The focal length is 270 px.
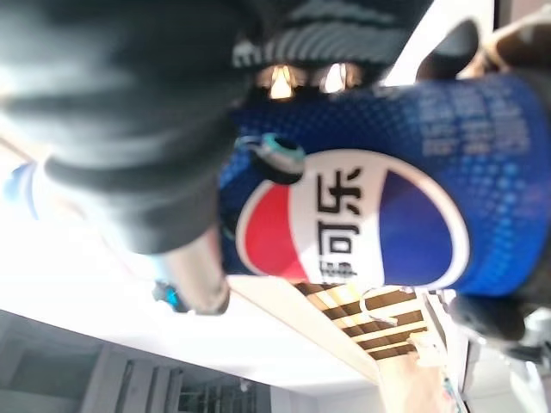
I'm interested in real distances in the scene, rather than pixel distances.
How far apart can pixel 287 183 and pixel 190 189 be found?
33 millimetres

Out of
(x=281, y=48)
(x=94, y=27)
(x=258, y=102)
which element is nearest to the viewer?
(x=94, y=27)

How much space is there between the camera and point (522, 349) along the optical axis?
5.87 inches

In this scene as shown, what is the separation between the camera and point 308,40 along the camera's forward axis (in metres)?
0.068

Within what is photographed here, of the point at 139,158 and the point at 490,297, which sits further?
the point at 490,297

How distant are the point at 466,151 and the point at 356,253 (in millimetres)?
39

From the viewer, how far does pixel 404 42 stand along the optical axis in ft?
0.243

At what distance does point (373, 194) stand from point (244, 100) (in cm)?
5.3

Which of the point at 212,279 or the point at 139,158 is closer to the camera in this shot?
the point at 139,158

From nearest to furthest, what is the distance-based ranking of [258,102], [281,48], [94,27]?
1. [94,27]
2. [281,48]
3. [258,102]

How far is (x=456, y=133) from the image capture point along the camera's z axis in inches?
2.84

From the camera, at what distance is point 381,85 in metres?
0.085

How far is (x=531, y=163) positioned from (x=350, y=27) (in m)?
0.056

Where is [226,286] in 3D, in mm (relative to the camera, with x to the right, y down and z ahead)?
(-14, 24, 100)

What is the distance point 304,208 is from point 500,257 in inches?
2.19

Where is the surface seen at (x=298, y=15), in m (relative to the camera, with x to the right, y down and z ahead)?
(0.008, -0.046, 0.061)

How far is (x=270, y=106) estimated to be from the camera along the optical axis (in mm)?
91

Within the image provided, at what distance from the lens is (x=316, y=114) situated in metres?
0.085

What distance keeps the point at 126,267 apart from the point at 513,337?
0.384ft

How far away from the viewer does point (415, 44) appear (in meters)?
0.301

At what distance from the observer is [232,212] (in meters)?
0.090

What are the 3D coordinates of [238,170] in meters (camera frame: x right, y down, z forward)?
(-0.008, -0.016, 0.088)
